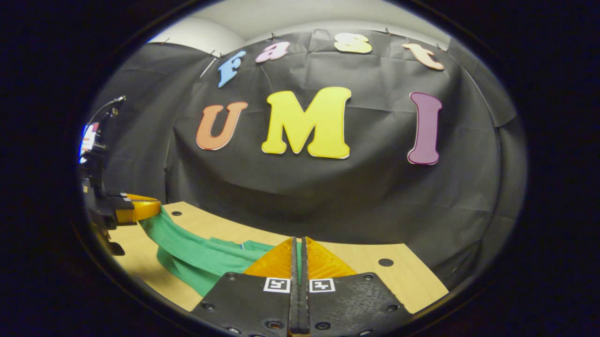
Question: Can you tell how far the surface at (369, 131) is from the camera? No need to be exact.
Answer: 462 millimeters.

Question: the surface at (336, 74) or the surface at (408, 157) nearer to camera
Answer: The surface at (408, 157).

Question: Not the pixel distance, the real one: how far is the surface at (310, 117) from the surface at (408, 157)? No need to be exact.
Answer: 404 millimeters.

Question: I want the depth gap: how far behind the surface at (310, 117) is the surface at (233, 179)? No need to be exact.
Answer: 83 millimeters.

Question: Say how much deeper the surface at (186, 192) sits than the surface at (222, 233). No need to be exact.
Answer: 232 millimeters.

